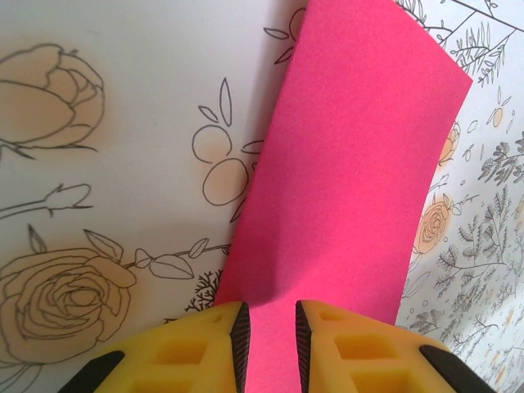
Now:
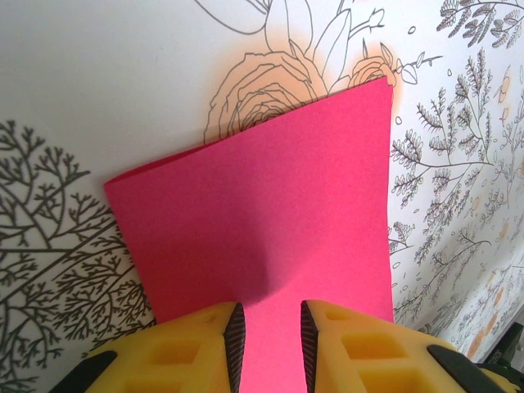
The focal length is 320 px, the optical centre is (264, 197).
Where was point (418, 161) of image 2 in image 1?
[454, 265]
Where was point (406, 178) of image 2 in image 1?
[444, 277]
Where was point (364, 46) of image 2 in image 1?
[434, 197]
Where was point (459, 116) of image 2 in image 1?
[485, 232]
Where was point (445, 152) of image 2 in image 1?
[473, 257]
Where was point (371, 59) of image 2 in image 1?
[436, 204]
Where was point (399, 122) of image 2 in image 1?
[446, 240]
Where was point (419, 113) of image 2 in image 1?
[459, 233]
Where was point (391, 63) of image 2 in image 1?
[448, 204]
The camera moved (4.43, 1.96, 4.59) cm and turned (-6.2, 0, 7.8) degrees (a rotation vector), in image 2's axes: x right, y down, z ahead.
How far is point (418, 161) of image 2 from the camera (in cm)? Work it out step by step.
Same point in image 1: (454, 265)
Lens distortion: small
Without the rotation = (454, 265) rotated by (6.2, 0, -7.8) degrees = (457, 204)
Shift in y = 204 − 161 = 43 px
Pixels from centre = 204 − 197 = 7 px
Depth = (focal length × move down − pixels from centre × move ahead) / shift = (320 × 1.96 − 7 × 4.59) / 43 = (627.2 − 32.13) / 43 = 595.07 / 43 = 13.8 cm
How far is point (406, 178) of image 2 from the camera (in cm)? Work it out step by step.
Same point in image 1: (444, 277)
Lens distortion: small
Without the rotation = (444, 277) rotated by (6.2, 0, -7.8) degrees = (448, 217)
Shift in x = 448 − 406 = 42 px
Pixels from centre = 448 − 264 = 184 px
Depth = (focal length × move right − pixels from centre × move ahead) / shift = (320 × 4.43 − 184 × 4.59) / 42 = (1417.6 − 844.56) / 42 = 573.04 / 42 = 13.6 cm
